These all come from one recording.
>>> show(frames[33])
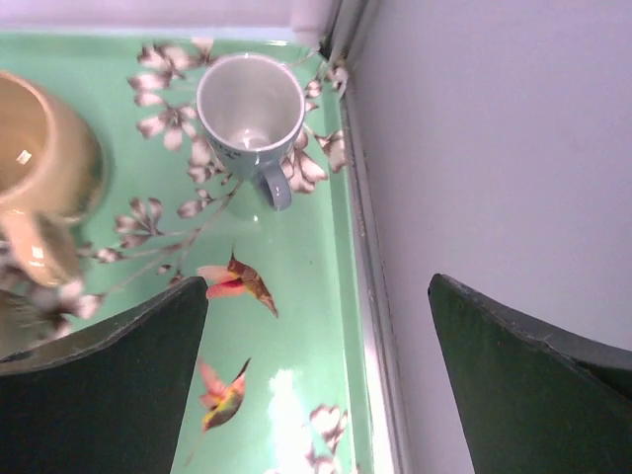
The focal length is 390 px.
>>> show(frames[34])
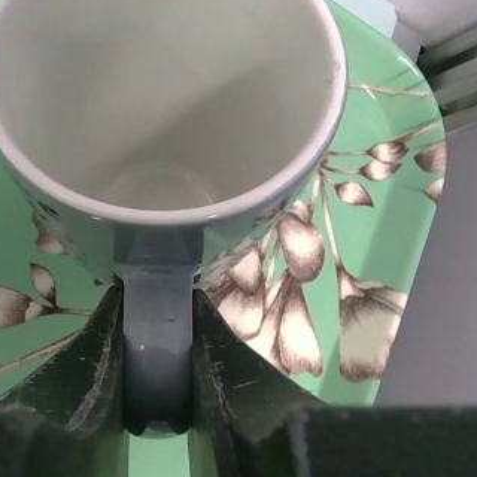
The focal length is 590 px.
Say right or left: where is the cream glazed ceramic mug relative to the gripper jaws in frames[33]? Left.
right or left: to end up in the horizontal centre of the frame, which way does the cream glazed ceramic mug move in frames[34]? Right.
